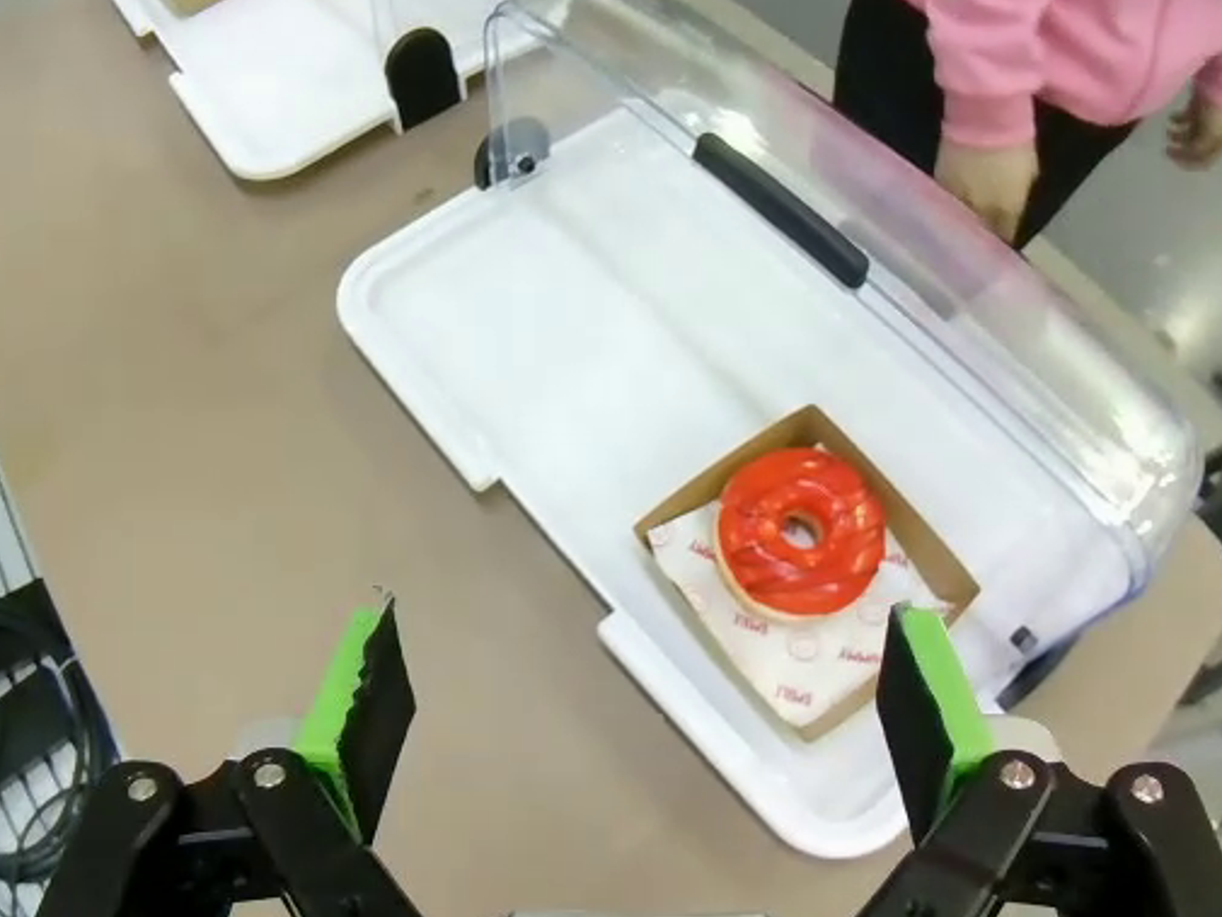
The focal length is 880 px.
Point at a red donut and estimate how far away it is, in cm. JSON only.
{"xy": [809, 487], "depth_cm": 45.4}
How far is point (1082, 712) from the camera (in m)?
0.432
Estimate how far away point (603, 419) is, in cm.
51.1
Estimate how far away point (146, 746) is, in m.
0.405
